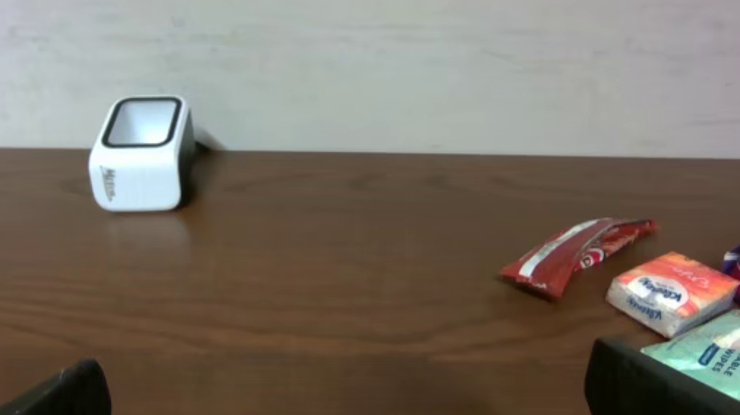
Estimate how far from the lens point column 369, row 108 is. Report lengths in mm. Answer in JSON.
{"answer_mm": 586}
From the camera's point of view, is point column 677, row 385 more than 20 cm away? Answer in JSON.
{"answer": false}
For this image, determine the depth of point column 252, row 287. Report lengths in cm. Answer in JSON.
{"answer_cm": 37.8}
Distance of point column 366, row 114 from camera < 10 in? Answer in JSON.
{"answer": false}
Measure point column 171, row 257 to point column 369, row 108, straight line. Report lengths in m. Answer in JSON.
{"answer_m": 0.299}
